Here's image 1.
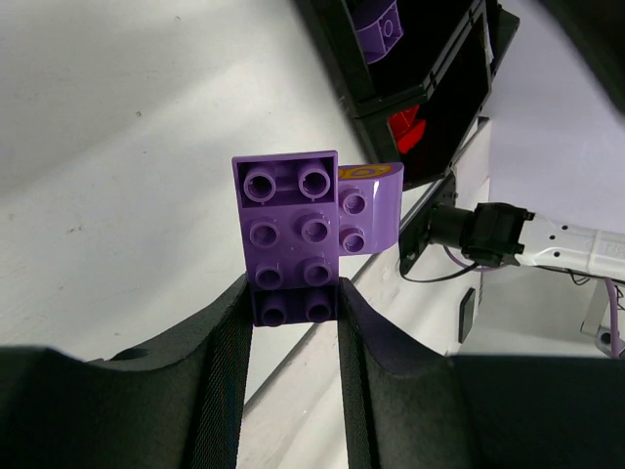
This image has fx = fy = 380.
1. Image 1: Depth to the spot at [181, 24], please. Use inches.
9.3 in, roughly.
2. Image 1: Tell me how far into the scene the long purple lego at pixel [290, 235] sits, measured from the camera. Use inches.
It's 4.8 in away.
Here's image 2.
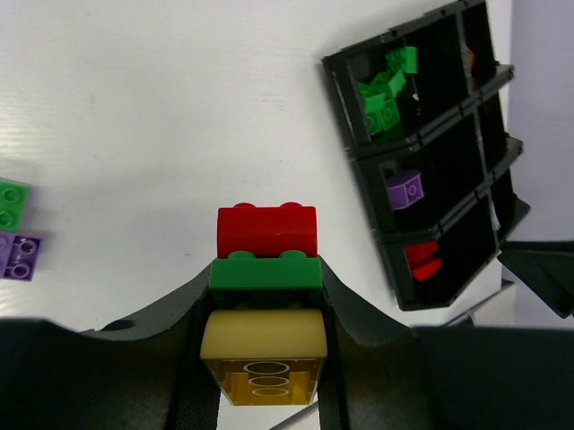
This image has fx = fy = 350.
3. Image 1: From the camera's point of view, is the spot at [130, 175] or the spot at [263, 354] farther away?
I'd go with the spot at [263, 354].
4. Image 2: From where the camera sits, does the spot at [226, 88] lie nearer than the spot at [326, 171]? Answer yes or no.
yes
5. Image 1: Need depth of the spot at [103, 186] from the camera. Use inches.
It's about 8.8 in away.
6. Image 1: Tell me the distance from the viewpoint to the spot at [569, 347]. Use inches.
About 41.9 in from the camera.
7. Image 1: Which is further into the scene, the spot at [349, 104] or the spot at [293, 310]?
The spot at [349, 104] lies farther out.
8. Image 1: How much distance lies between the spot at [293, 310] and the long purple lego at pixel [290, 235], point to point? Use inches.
Roughly 1.2 in in a straight line.
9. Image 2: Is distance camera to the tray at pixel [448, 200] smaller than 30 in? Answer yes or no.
yes
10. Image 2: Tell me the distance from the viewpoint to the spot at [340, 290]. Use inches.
The camera is 4.0 in from the spot at [340, 290].
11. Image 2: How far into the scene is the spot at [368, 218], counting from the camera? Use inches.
The camera is 19.1 in from the spot at [368, 218].
